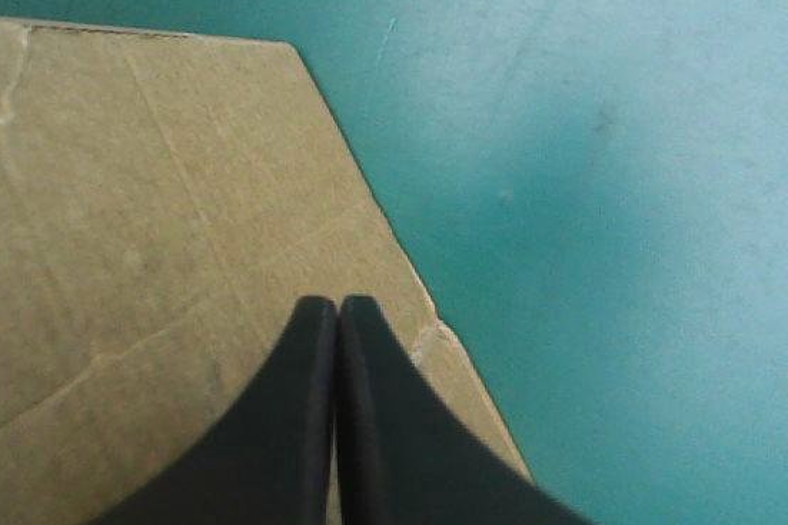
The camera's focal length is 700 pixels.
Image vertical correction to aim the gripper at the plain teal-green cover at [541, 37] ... Up
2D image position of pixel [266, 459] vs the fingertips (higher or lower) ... Lower
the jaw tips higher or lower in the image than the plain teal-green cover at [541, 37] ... Lower
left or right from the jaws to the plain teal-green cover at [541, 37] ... Right
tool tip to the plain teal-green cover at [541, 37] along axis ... 11 centimetres
